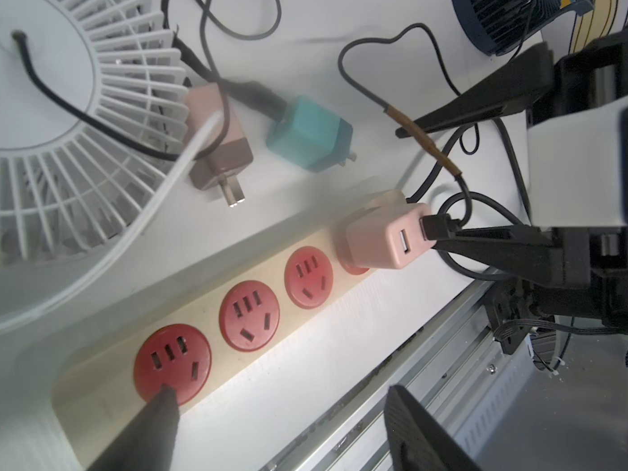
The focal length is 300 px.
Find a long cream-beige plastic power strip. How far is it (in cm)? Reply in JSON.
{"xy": [97, 403], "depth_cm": 13.4}
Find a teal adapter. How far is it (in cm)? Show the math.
Location: (312, 136)
Endpoints: (300, 166), (332, 112)
Size in the image = √((332 - 300)² + (166 - 112)²) = 63 px
True size ≈ 4.2 cm
Distance from the camera = focal length × true size / size in the image = 300 × 4.2 / 63 = 20.0 cm
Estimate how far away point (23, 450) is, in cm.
14.1
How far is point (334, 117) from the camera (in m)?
0.20
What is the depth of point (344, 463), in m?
0.23
